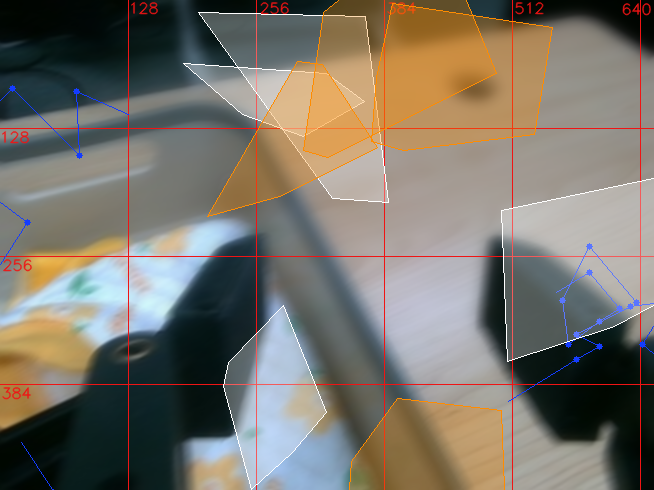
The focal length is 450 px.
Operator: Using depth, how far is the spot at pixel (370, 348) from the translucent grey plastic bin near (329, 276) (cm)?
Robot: About 3.8 centimeters
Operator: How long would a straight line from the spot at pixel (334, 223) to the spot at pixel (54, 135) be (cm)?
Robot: About 17.9 centimeters
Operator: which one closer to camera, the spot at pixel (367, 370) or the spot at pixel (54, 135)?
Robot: The spot at pixel (367, 370)
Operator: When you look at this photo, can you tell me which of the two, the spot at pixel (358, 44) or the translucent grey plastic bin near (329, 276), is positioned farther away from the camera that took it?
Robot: The spot at pixel (358, 44)
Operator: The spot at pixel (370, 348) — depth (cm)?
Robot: About 17.5 centimeters
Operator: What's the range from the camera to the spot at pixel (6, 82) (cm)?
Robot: About 137.3 centimeters
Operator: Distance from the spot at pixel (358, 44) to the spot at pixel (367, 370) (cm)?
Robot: About 171.0 centimeters
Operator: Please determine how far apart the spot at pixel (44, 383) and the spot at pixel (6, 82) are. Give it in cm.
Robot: About 156.1 centimeters
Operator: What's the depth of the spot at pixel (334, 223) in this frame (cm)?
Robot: About 32.5 centimeters
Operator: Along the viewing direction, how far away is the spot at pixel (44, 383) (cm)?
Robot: About 19.9 centimeters
